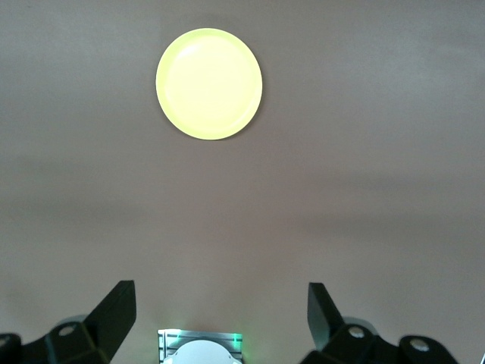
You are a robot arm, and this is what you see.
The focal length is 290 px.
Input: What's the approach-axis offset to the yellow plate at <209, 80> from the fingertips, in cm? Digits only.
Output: 38.1
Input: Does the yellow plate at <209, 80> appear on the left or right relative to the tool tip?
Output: left
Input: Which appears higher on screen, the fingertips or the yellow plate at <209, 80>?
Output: the yellow plate at <209, 80>
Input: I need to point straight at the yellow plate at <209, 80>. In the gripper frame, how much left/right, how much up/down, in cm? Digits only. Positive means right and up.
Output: (-4.7, 20.0)
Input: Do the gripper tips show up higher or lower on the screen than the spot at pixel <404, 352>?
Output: higher
